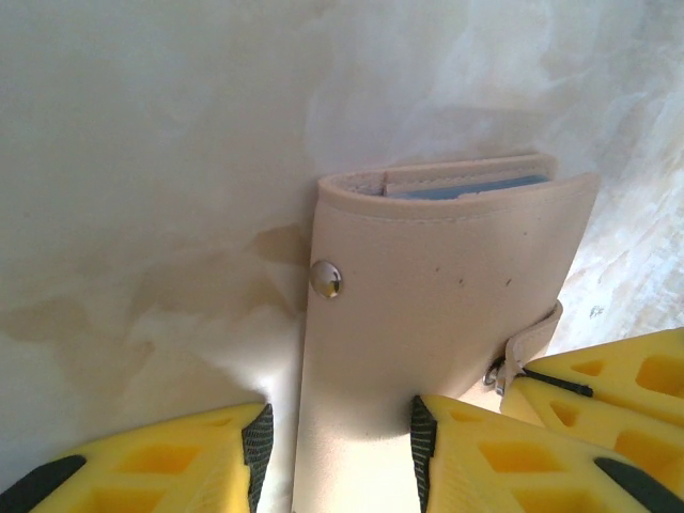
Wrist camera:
<question>Compute the x-y correction (end-effector frame, no approach) needed to point the gripper at the holder at column 449, row 278.</question>
<answer>Correction is 2.0 cm to the right and 3.6 cm up.</answer>
<question>What's the camera's distance to the holder at column 449, row 278?</question>
<answer>Roughly 7.6 cm.</answer>
